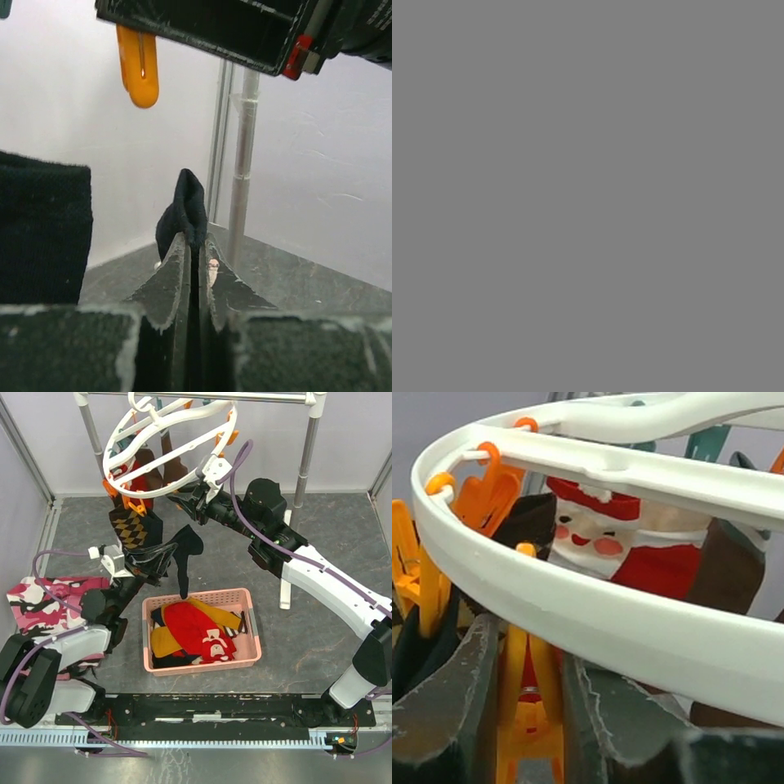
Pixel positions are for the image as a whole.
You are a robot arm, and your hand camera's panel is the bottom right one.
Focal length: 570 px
**how much further back is the red Santa sock at pixel 601,532 compared to the spot at 562,636
Give it in mm.**
126 mm

**Between the orange clip at pixel 528,705 and the spot at 629,622, what's closest to the camera?**
The spot at 629,622

**Depth-wise, the spot at 452,670 or the spot at 515,446: which comes first?**
The spot at 452,670

**Which is the far one, the spot at 500,442 or the spot at 528,399?**
The spot at 528,399

**What's the camera depth reading for the spot at 562,476? Give it in mm.**
212 mm

**Checking: how far is the orange clip at pixel 528,705 from the red Santa sock at pixel 601,532? Give it in mm.**
120 mm

